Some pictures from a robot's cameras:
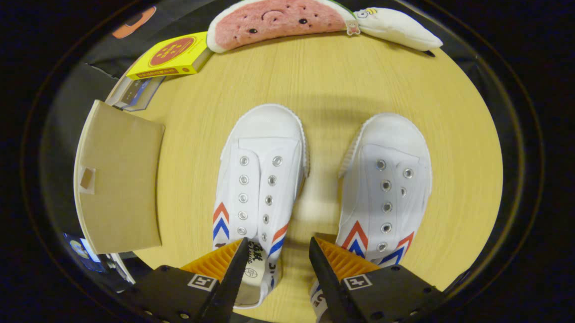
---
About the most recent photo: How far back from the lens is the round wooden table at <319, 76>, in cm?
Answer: 20.2
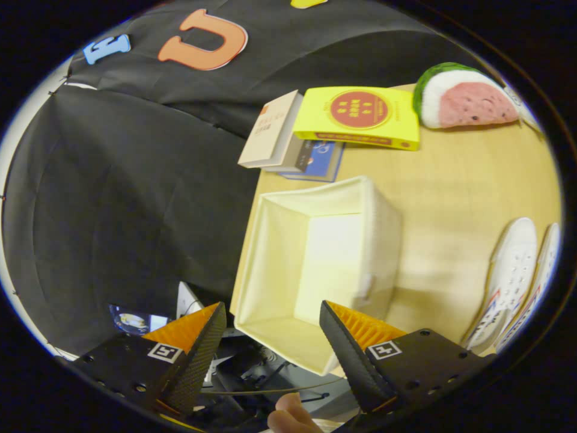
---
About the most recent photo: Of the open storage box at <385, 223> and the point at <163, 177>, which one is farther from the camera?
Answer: point at <163, 177>
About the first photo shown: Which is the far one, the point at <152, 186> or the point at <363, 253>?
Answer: point at <152, 186>
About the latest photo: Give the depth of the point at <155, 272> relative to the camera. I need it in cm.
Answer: 67.8
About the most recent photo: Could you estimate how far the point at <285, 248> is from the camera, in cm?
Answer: 36.4
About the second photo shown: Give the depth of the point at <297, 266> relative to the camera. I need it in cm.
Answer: 39.8
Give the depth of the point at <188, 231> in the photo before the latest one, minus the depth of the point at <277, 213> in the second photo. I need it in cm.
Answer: -15.1
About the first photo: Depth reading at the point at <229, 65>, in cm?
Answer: 24.7
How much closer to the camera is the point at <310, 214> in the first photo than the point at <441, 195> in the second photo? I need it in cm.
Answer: 10.1
